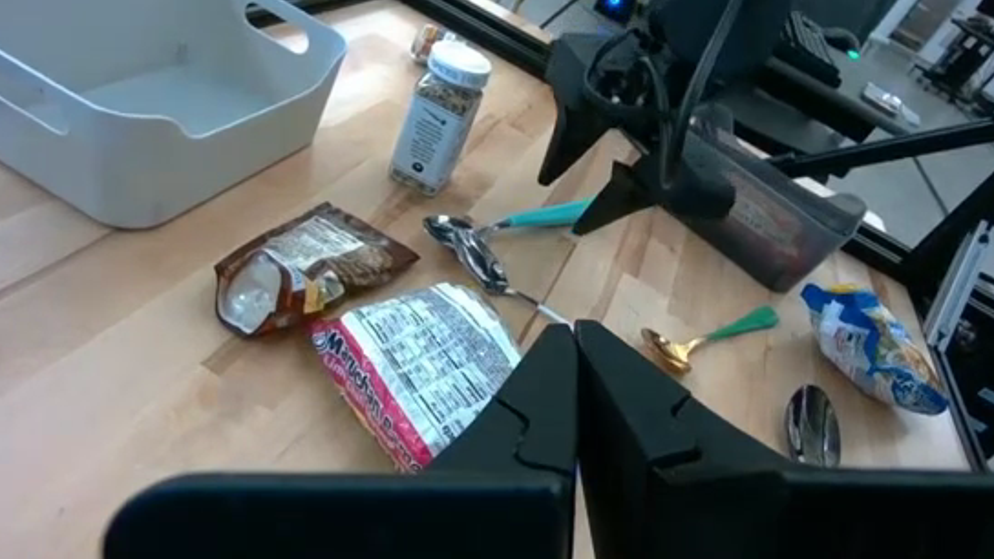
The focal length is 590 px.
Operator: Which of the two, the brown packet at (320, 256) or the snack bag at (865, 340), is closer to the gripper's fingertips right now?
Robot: The brown packet.
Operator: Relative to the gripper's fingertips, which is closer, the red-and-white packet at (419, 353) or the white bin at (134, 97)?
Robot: The red-and-white packet.
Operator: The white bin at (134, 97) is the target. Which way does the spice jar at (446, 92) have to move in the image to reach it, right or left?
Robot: Left.
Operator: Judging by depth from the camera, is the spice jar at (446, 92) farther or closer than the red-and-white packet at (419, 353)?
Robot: Farther.
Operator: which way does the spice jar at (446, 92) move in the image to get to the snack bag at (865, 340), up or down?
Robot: Down.
